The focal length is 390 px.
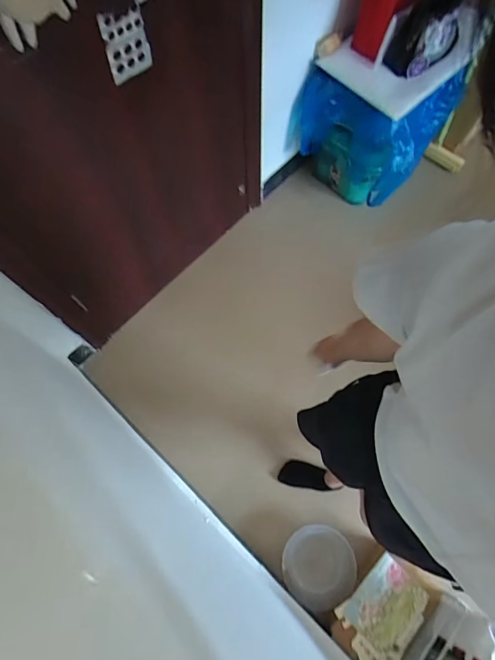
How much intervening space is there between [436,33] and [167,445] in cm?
159.7

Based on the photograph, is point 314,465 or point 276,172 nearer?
point 314,465

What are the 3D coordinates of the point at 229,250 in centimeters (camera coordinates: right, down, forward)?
(-7.8, -35.4, 173.7)

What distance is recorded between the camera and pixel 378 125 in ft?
4.381

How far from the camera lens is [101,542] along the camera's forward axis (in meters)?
0.785

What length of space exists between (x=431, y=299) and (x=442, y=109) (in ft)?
4.820

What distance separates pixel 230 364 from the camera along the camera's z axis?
1.685m

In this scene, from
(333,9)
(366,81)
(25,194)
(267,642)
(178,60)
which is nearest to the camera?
(267,642)

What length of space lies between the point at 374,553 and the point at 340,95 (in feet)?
4.928

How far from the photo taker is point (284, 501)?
50.21 inches

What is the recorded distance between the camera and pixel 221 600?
877 mm

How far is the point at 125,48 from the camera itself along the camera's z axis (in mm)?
798

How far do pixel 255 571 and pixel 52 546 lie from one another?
57.6 cm

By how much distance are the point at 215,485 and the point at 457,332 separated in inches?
47.04

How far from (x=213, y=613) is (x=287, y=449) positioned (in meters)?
0.632

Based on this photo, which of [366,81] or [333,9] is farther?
[333,9]

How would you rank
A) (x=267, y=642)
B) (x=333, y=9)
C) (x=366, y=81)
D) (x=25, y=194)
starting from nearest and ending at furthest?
(x=267, y=642)
(x=25, y=194)
(x=366, y=81)
(x=333, y=9)

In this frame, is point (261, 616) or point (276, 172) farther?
point (276, 172)

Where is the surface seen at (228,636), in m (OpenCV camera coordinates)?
(-0.039, 0.621, 0.797)

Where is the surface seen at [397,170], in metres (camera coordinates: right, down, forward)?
(0.547, -0.583, 1.434)

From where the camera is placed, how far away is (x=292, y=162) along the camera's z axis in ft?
5.498

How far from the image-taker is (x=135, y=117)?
3.546ft

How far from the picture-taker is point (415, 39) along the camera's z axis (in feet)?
3.872
